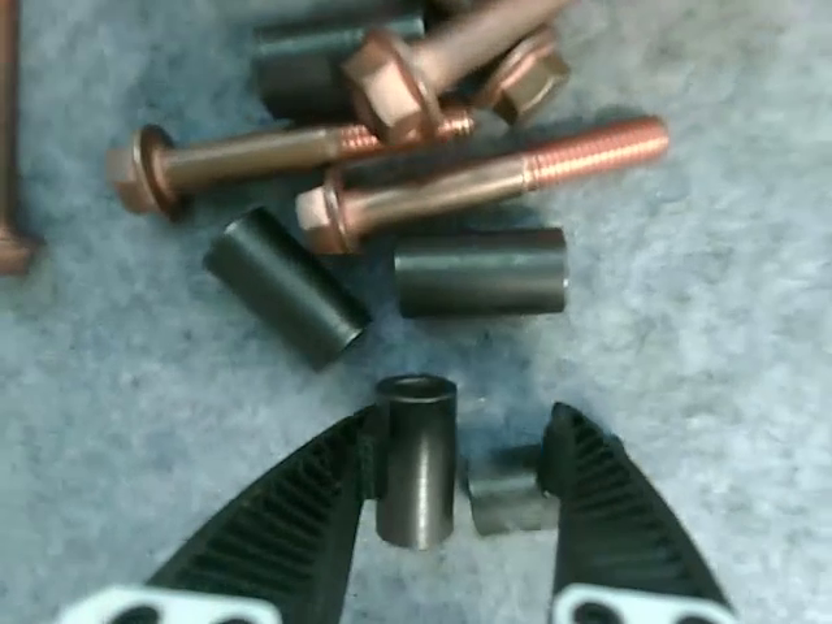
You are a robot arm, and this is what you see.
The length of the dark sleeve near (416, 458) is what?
0.036 metres or so.
